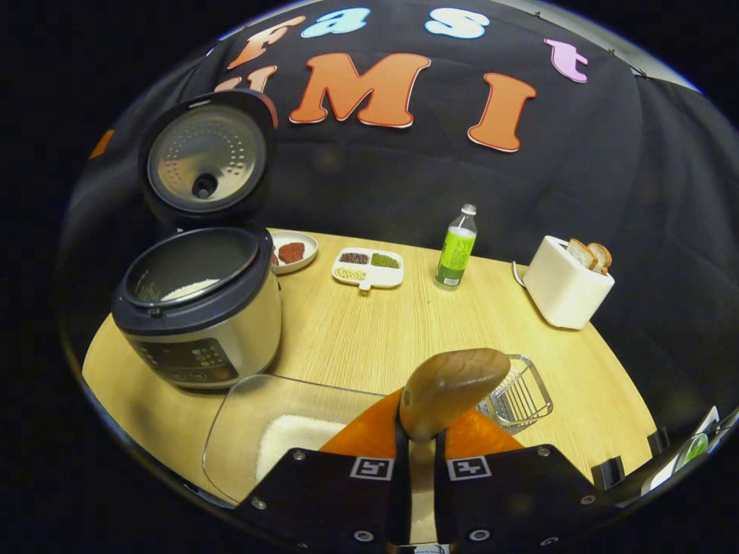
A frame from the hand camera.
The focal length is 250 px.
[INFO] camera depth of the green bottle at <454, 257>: 47.4 cm
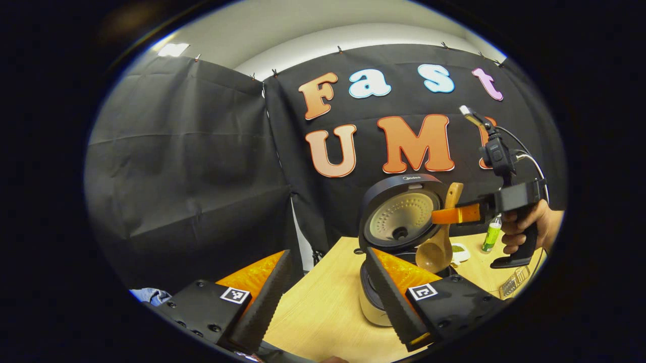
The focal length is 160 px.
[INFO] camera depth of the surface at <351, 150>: 82.6 cm
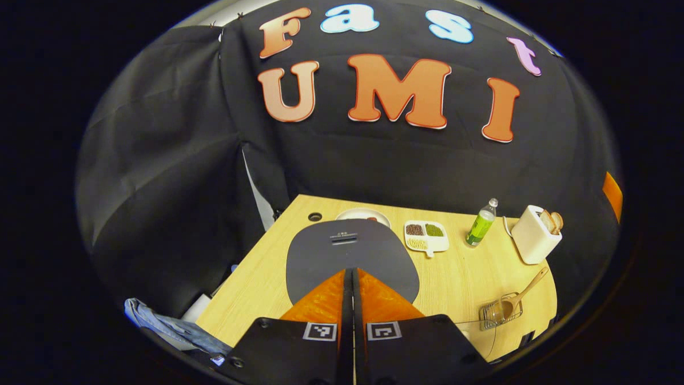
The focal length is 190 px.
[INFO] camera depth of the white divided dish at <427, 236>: 57.9 cm
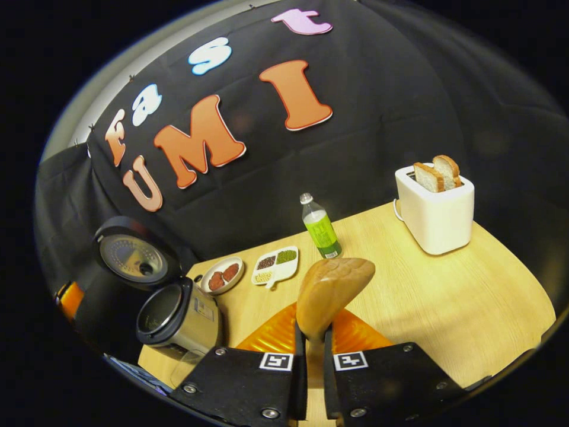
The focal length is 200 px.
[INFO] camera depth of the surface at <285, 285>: 46.3 cm
